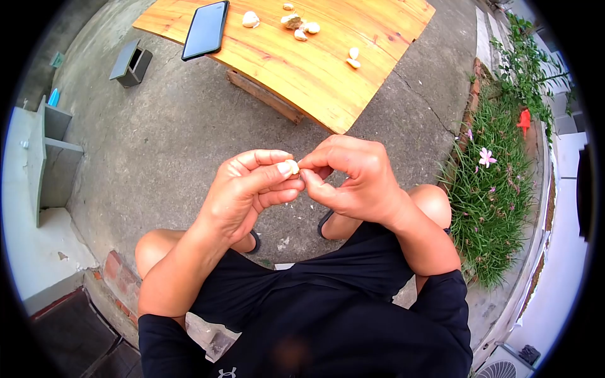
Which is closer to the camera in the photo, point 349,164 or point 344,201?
point 349,164

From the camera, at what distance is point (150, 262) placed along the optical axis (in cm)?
26.3

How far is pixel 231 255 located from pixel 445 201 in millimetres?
498

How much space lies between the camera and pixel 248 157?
240 millimetres

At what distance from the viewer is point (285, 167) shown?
0.760ft

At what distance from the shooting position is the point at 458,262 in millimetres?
251

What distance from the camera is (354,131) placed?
2.623 feet

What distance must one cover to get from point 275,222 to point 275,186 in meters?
0.541

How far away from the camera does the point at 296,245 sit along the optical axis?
79.1cm

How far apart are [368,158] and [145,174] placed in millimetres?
963

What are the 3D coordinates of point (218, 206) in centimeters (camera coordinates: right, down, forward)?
(-8.6, 1.4, 19.9)

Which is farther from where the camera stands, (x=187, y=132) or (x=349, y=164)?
(x=187, y=132)

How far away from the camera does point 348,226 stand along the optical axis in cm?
61.4

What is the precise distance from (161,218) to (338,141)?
86.5 centimetres

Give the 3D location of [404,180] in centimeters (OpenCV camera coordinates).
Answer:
(50.1, -6.1, 81.2)

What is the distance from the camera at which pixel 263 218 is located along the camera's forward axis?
77.9 cm

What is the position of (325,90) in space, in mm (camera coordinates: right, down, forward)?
(42, -155, 260)

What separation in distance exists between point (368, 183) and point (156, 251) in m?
0.365

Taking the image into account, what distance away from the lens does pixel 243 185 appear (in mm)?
204

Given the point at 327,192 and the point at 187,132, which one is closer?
the point at 327,192

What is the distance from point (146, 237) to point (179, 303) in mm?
154
